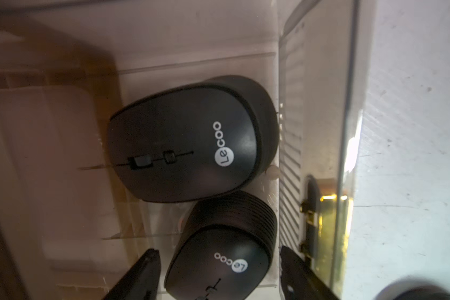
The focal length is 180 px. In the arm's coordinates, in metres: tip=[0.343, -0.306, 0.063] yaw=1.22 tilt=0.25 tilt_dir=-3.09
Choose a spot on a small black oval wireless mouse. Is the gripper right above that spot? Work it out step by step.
Small black oval wireless mouse: pixel (193, 139)
Going straight down, the gripper lands at: (219, 246)
Offset right in the image ≈ -0.013 m
Offset up in the image ≈ 0.059 m
Image right, in the arm's axes = (cos(yaw), sin(yaw)) = (cos(1.22), sin(1.22)) = (0.344, 0.939)
Image up, in the arm's axes = (-sin(yaw), cos(yaw)) = (-0.939, 0.344)
Move = offset right × image right + offset up × image up = -0.013 × (0.344, 0.939) + 0.059 × (-0.939, 0.344) = (-0.060, 0.008) m
New position = tip + move = (0.343, -0.306) + (-0.060, 0.008) = (0.283, -0.298) m
Distance to move = √((-0.060)² + 0.008²) = 0.061 m
Lined up (within 0.02 m)? 0.061 ≥ 0.02, so no
